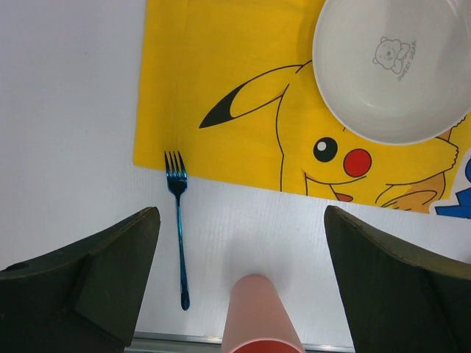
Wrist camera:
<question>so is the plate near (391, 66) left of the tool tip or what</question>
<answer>Nope.</answer>
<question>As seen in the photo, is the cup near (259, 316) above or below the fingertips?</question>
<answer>Below.</answer>
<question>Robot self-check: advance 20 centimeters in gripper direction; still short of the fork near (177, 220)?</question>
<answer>Nope.</answer>
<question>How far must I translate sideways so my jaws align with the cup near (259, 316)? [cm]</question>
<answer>1.9 centimeters to the right.</answer>
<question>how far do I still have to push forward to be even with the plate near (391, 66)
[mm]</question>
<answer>222 millimeters.</answer>
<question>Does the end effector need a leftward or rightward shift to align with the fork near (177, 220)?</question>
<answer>Left.</answer>
